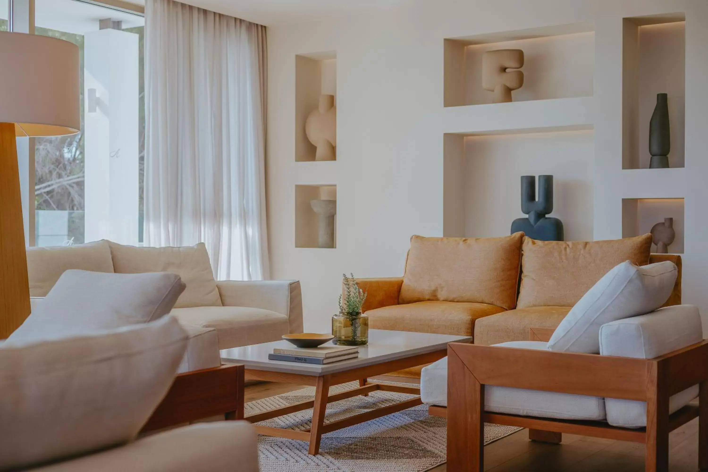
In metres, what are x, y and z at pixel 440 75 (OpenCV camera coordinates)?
(0.62, -1.15, 5.56)

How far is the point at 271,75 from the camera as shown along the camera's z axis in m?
6.37

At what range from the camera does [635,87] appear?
5.09 m

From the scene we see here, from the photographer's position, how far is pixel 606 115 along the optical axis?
4.97m

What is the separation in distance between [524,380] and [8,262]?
1.98 m

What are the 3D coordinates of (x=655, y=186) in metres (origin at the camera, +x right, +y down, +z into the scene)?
(1.88, -0.31, 4.82)

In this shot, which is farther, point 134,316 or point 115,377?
point 134,316

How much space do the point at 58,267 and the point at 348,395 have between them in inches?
65.9

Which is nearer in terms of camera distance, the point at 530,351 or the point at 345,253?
the point at 530,351

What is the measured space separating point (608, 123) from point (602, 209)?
0.55 meters

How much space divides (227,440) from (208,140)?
498cm

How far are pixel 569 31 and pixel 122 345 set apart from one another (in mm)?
4912

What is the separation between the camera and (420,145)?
5.65 meters

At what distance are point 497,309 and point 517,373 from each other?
2.10 m

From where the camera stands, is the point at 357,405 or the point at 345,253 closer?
the point at 357,405

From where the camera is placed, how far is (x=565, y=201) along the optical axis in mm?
5453

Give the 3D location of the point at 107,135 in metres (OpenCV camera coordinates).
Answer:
(-1.70, -0.70, 5.36)

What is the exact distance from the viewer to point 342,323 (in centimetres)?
334

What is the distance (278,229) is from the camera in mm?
6332

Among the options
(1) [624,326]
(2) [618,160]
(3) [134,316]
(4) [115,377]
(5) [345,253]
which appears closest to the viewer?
(4) [115,377]

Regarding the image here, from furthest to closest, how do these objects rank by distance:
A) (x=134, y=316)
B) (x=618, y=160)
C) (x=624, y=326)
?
(x=618, y=160), (x=624, y=326), (x=134, y=316)

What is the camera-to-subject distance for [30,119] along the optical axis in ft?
9.53

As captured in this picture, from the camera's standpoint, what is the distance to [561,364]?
2404mm
